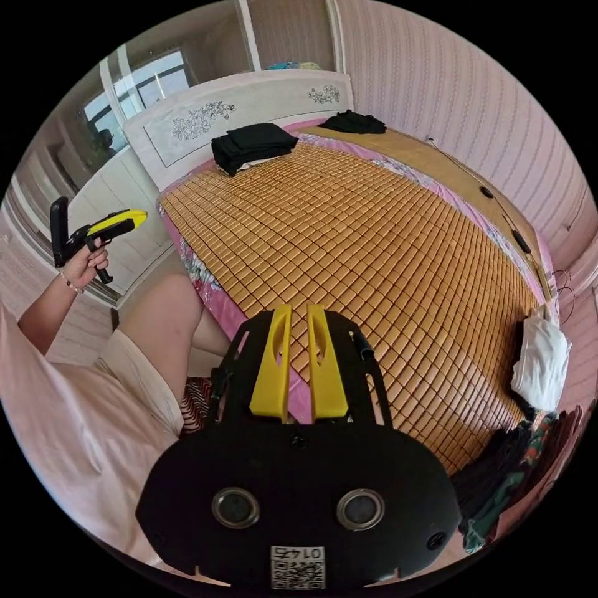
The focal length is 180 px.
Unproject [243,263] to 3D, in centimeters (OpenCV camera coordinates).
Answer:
(-14.0, -10.5, 40.4)

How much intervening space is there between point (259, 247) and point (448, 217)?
65.1 cm

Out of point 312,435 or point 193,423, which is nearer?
point 312,435

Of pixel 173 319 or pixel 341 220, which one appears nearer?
pixel 173 319

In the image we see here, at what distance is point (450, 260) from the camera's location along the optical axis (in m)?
0.374

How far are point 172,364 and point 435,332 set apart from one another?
563mm

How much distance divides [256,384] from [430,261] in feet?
1.608

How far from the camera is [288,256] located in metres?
0.401

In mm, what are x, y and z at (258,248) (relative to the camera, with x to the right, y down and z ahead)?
(-108, -147, 420)

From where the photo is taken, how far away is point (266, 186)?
0.540 m

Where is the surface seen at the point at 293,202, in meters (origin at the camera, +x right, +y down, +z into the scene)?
(-0.027, -0.325, 0.488)

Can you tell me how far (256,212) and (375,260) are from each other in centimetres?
36.7

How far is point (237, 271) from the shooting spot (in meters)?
0.397

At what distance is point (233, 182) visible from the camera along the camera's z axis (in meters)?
0.581

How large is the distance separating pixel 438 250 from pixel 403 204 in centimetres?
19.7

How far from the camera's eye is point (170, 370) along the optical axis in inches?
11.46

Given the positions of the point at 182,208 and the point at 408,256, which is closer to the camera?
the point at 408,256

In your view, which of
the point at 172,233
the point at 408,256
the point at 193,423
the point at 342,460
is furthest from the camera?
the point at 172,233

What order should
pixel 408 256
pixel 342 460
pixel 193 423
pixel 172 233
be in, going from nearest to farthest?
pixel 342 460
pixel 193 423
pixel 408 256
pixel 172 233

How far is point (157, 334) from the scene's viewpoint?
0.974 feet

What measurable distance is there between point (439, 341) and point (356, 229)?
13.44 inches

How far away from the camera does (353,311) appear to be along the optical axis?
0.337 metres

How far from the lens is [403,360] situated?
0.959 ft
